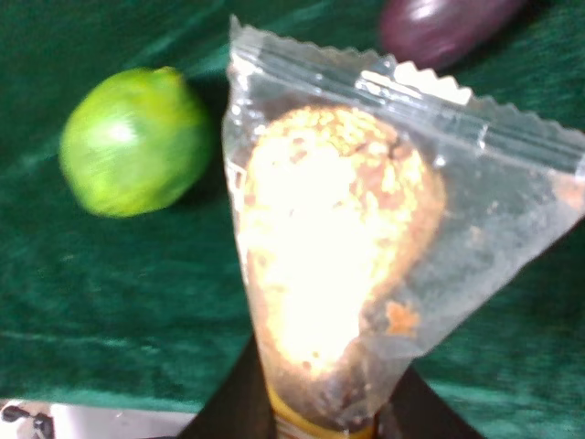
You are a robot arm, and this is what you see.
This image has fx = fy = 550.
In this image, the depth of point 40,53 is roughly 307 mm.
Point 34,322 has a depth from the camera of 380 mm.
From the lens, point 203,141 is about 271 mm away.
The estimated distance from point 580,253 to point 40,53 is 313 mm.
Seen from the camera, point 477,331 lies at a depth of 325 mm.
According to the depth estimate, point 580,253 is 298 mm from the camera.
